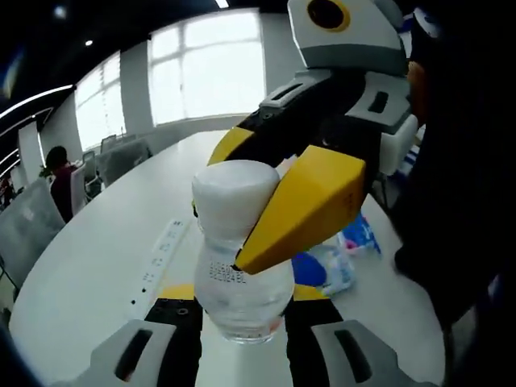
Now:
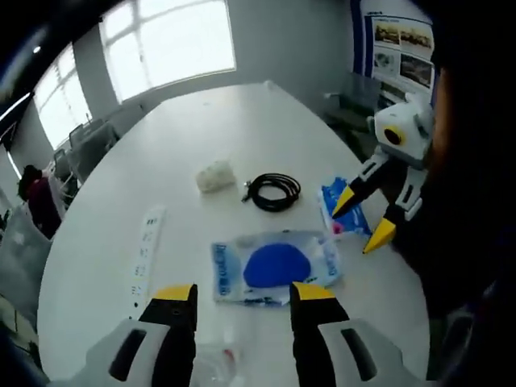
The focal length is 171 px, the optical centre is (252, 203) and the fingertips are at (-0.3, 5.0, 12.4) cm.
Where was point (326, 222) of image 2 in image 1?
[340, 240]
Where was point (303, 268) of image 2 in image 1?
[320, 272]
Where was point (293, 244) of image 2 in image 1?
[312, 255]
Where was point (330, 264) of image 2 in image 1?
[344, 270]
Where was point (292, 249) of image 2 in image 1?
[310, 259]
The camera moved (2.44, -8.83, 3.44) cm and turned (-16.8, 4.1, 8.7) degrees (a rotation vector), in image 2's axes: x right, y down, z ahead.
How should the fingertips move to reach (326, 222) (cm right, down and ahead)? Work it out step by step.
Same point in image 1: (340, 240)
Lens distortion: large, but it mostly cancels out here
Without the rotation = (340, 240) rotated by (16.8, -4.1, -8.7) degrees = (325, 177)
Disparity in y = 177 - 222 = -45 px
Pixels from centre = 177 - 203 = -26 px
Depth = (focal length * move down - pixels from centre * move ahead) / disparity = (171 * (-8.83) - (-26) * 3.44) / (-45) = (-1509.93 - (-89.44)) / (-45) = -1420.49 / (-45) = 31.6 cm
Right of the camera: about 14.7 cm
Down from the camera: about 3.9 cm
From the fingertips = (right, down, depth) - fingertips = (14.7, 3.9, 31.6) - (-0.3, 5.0, 12.4) = (15.0, -1.1, 19.2) cm
Between the fingers? no
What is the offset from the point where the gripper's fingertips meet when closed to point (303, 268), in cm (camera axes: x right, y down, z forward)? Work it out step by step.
Same point in image 1: (320, 272)
Lens distortion: large, but it mostly cancels out here
Without the rotation = (320, 272) rotated by (16.8, -4.1, -8.7) degrees = (308, 209)
Disparity in y = 209 - 268 = -59 px
Pixels from centre = 209 - 203 = 6 px
Depth = (focal length * move down - pixels from centre * move ahead) / disparity = (171 * (-8.83) - 6 * 3.44) / (-59) = (-1509.93 - 20.64) / (-59) = -1530.57 / (-59) = 25.9 cm
Right of the camera: about 8.4 cm
Down from the camera: about 10.8 cm
From the fingertips = (right, down, depth) - fingertips = (8.4, 10.8, 25.9) - (-0.3, 5.0, 12.4) = (8.7, 5.8, 13.5) cm
Between the fingers? no
